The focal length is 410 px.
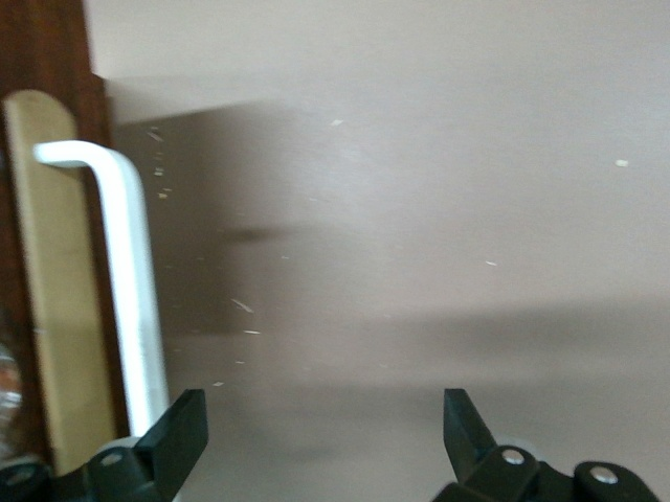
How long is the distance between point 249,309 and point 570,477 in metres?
0.237

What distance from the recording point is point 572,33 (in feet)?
0.824

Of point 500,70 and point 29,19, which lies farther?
point 500,70

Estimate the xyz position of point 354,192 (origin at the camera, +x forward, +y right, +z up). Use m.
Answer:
(0.282, 0.011, 0.044)

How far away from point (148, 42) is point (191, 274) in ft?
0.574

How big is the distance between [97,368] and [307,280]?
143mm

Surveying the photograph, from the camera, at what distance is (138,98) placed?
30.2 cm

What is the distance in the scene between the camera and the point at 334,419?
30.0cm

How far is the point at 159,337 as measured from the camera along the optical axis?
1.037 feet

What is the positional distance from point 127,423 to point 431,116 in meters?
0.252

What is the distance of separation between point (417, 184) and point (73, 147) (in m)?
0.196

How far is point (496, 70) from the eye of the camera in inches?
10.25

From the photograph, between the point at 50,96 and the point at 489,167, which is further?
the point at 489,167

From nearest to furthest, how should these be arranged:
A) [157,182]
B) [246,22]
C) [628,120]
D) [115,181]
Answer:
1. [115,181]
2. [628,120]
3. [246,22]
4. [157,182]

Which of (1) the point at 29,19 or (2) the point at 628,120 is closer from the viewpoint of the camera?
(1) the point at 29,19

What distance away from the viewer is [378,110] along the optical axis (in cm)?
27.5

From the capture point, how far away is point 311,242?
29.0cm

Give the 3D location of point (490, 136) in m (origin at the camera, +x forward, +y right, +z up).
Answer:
(0.265, 0.100, 0.078)

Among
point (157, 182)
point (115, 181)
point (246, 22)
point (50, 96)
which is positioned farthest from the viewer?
point (157, 182)

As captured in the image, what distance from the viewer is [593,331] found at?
0.264 metres

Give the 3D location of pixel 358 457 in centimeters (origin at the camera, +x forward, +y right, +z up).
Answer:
(29.9, 1.5, -15.0)

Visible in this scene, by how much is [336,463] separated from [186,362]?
13.8 cm

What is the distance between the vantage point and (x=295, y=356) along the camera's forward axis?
300mm
